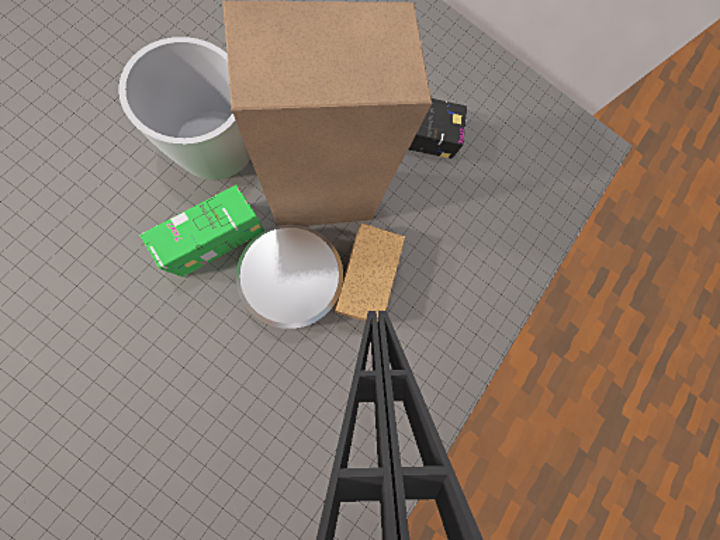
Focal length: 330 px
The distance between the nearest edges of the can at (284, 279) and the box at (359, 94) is 0.007 m.
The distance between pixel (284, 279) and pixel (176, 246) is 0.082 m.
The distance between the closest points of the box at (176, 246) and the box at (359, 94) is 0.012 m.
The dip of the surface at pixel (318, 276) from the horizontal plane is 0 degrees.
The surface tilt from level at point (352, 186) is 90 degrees.
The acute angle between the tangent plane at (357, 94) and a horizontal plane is 0 degrees.
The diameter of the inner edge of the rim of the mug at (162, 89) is 0.077 m.
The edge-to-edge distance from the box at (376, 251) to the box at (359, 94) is 0.013 m.
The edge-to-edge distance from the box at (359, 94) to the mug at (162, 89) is 0.018 m.
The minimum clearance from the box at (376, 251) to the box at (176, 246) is 0.081 m.
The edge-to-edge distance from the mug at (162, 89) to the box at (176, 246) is 0.025 m.
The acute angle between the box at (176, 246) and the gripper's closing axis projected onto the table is 32 degrees.
